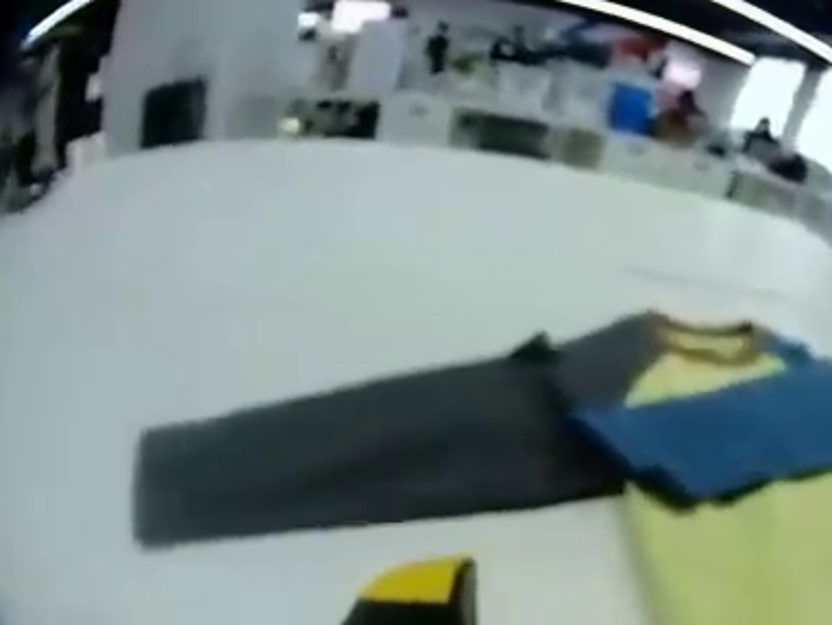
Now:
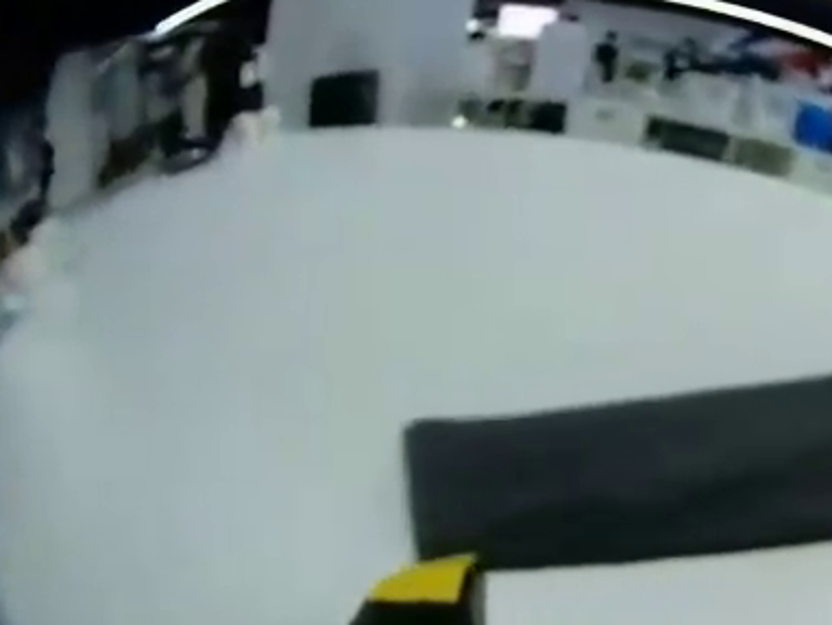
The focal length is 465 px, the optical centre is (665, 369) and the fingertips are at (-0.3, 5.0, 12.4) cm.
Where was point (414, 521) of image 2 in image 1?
[139, 515]
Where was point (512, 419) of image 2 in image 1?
[231, 416]
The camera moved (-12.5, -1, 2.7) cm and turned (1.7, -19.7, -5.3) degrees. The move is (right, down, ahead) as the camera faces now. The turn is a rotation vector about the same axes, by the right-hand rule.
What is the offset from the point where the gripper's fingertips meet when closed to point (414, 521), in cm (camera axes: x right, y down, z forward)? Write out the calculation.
Match in image 1: (139, 515)
Lens distortion: too large to triangulate
Depth by eye ≈ 17.1 cm
Right of the camera ≈ -10.8 cm
Down from the camera ≈ 6.5 cm
From the fingertips = (right, down, depth) - fingertips = (-10.8, 6.5, 17.1) - (-0.3, 5.0, 12.4) = (-10.5, 1.5, 4.7) cm
Between the fingers? no
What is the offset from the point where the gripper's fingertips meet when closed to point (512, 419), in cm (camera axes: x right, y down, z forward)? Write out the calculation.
Match in image 1: (231, 416)
Lens distortion: too large to triangulate
Depth by eye ≈ 23.5 cm
Right of the camera ≈ -8.1 cm
Down from the camera ≈ 2.6 cm
From the fingertips = (right, down, depth) - fingertips = (-8.1, 2.6, 23.5) - (-0.3, 5.0, 12.4) = (-7.8, -2.4, 11.1) cm
Between the fingers? no
